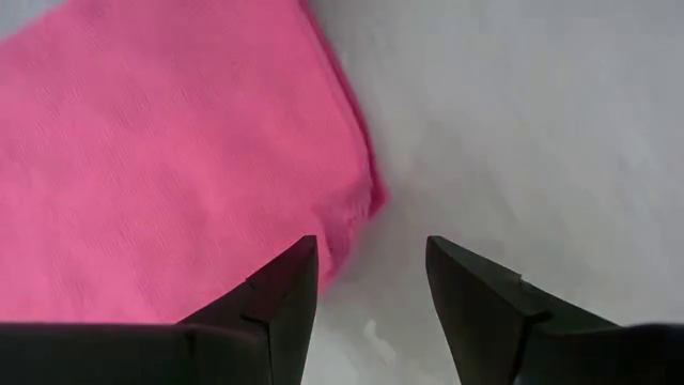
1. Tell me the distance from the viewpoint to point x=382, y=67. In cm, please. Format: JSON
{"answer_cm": 14.0}
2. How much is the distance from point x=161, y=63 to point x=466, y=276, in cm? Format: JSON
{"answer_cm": 15.4}
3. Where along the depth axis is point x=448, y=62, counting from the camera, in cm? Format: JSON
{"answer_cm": 13.6}
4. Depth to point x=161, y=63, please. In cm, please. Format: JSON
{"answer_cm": 15.4}
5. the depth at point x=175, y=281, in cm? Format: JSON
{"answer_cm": 14.9}
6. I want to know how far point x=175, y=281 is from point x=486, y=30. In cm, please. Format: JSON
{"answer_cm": 16.5}
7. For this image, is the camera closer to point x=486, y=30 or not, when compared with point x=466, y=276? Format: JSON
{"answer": false}
